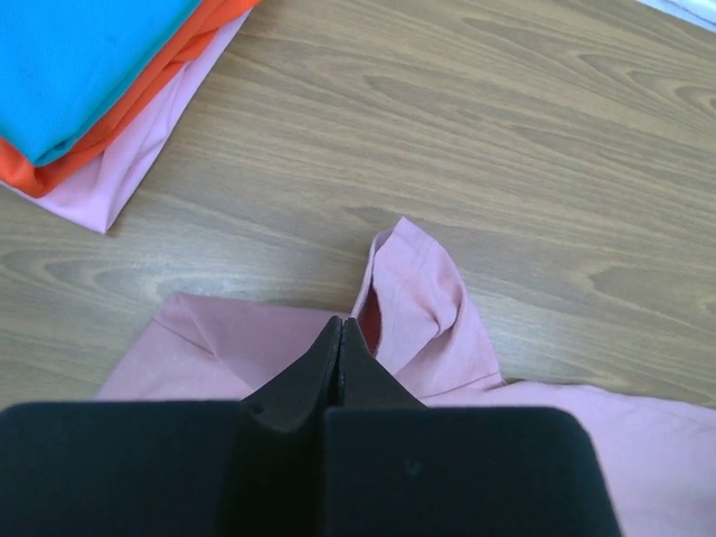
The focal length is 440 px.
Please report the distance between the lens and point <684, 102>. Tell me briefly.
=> 14.1 inches.
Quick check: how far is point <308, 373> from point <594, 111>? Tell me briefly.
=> Approximately 13.6 inches.
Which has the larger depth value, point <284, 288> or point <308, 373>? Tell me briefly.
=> Point <284, 288> is further away.
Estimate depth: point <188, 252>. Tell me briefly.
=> Approximately 10.6 inches.
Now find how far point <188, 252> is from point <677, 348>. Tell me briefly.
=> That's roughly 14.4 inches.
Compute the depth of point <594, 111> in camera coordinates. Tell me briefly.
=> The depth is 13.3 inches.
